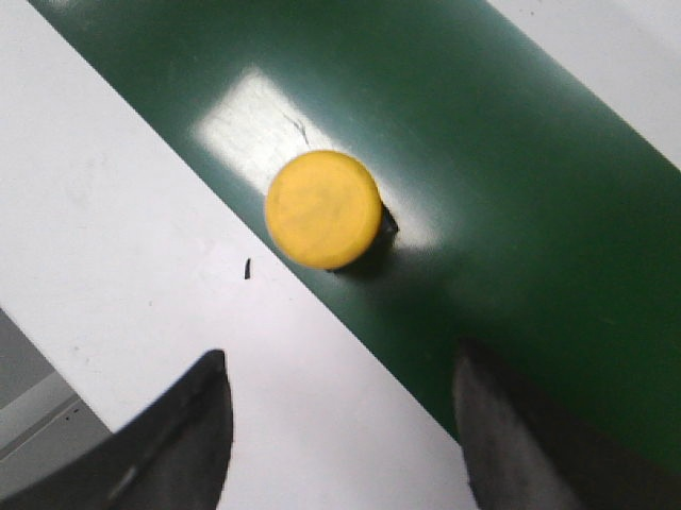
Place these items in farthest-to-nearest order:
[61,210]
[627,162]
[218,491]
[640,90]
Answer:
1. [61,210]
2. [640,90]
3. [627,162]
4. [218,491]

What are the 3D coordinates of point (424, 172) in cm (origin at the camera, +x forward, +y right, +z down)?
(23.7, 3.9, -3.2)

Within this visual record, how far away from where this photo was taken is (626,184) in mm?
223

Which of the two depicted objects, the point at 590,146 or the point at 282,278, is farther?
the point at 282,278

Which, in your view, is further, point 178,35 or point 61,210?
point 61,210

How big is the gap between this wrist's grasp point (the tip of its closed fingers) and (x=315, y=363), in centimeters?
19.9

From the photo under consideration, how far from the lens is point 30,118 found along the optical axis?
1.130 feet

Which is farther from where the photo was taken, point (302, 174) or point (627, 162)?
point (627, 162)

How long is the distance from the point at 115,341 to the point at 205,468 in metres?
0.262

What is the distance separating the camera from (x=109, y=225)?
0.333m

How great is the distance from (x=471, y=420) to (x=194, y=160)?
0.639ft

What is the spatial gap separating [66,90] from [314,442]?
0.891 ft

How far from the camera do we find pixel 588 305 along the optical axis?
224mm

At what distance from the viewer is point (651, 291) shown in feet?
0.725

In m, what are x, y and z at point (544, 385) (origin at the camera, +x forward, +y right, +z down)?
(0.226, 0.089, 0.061)

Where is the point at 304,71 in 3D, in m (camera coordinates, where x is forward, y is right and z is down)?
(0.248, -0.015, -0.081)

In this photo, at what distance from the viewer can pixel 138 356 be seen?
0.326 metres

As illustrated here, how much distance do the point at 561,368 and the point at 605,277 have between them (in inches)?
1.68

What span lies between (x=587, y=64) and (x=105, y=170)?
0.295 metres

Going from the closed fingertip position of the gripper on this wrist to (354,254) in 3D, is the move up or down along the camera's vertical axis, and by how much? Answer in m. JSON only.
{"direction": "up", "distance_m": 0.029}

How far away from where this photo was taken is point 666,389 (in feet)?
0.719

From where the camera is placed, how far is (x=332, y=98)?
0.803ft

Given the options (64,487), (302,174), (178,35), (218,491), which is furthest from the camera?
(178,35)

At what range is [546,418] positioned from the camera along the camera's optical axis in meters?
0.082

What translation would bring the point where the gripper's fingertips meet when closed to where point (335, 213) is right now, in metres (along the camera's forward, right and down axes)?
(0.001, -0.003, -0.039)

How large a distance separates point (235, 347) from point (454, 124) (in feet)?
0.601

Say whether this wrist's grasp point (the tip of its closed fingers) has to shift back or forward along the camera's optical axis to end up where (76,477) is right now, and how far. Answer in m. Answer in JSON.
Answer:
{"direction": "back", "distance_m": 0.047}
